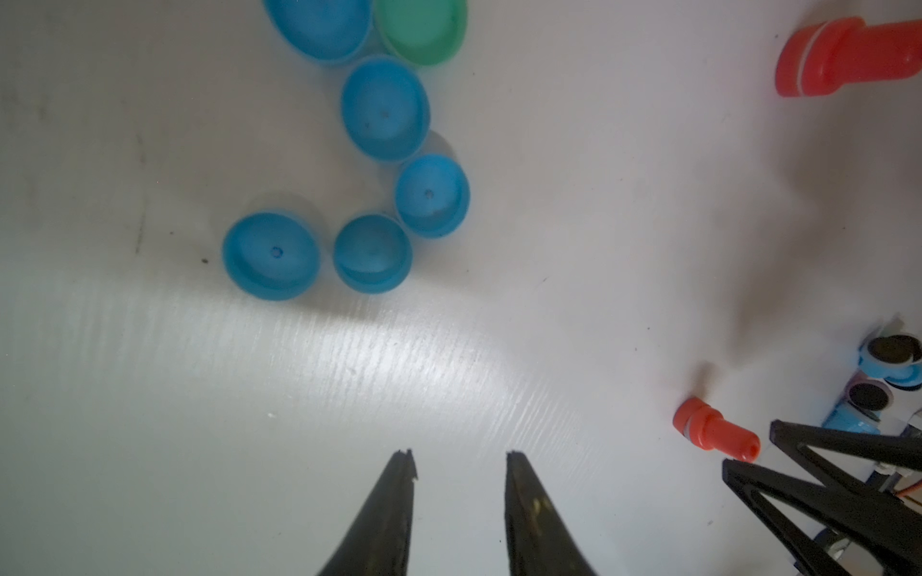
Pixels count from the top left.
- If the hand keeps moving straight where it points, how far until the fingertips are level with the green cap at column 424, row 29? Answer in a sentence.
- Ignoring sideways offset, the green cap at column 424, row 29 is ahead of the fingertips along the approach axis by 5.2 cm.
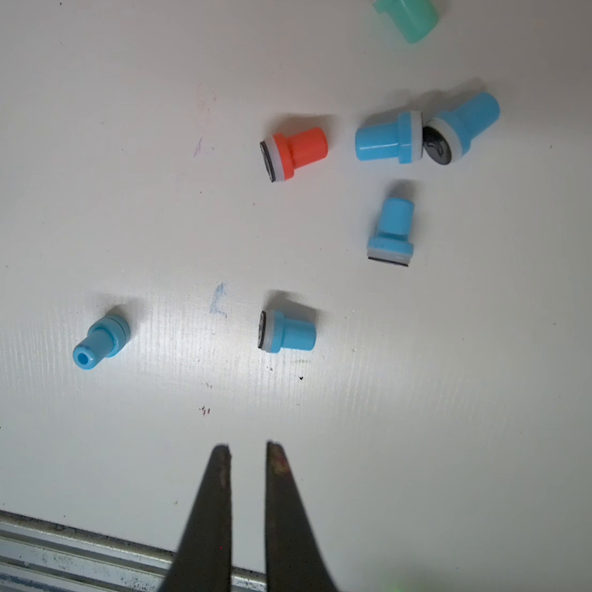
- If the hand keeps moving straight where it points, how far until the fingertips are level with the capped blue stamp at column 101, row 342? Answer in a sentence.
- Ignoring sideways offset, the capped blue stamp at column 101, row 342 is ahead of the fingertips along the approach axis by 13.5 cm.
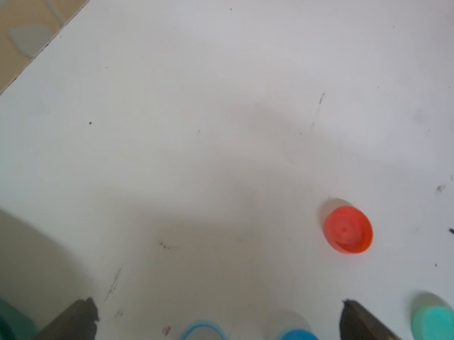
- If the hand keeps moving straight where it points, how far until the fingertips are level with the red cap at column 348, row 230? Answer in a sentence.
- Ignoring sideways offset, the red cap at column 348, row 230 is ahead of the fingertips along the approach axis by 6.1 cm.
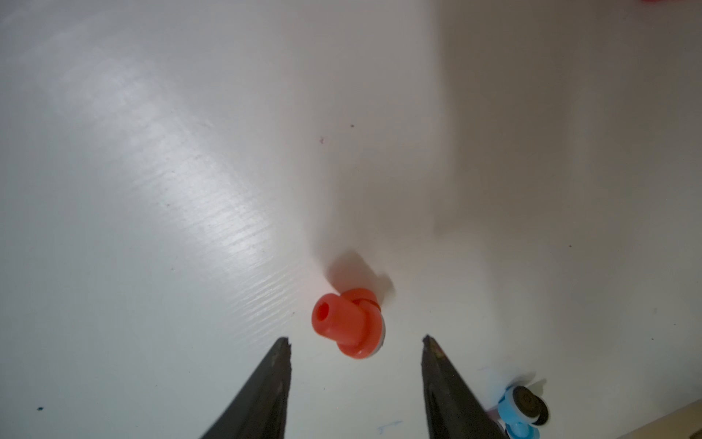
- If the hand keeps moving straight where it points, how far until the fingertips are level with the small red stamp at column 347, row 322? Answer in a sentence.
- Ignoring sideways offset, the small red stamp at column 347, row 322 is ahead of the fingertips along the approach axis by 1.8 cm.
